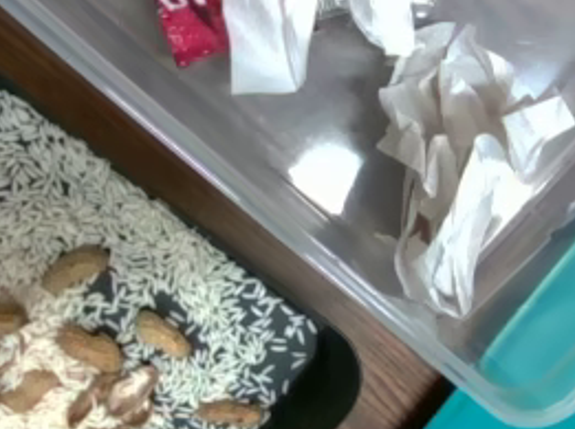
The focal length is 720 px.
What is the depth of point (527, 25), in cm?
27.6
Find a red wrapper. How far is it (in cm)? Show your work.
Location: (186, 14)
Edge pixels: (160, 19), (221, 10)
Apparent size = sqrt((221 - 160)**2 + (19 - 10)**2) = 62 px
True size ~ 2.0 cm
Depth = focal length * true size / apparent size = 720 * 2.0 / 62 = 23.2 cm
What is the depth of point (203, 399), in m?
0.306
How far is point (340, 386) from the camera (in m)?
0.292
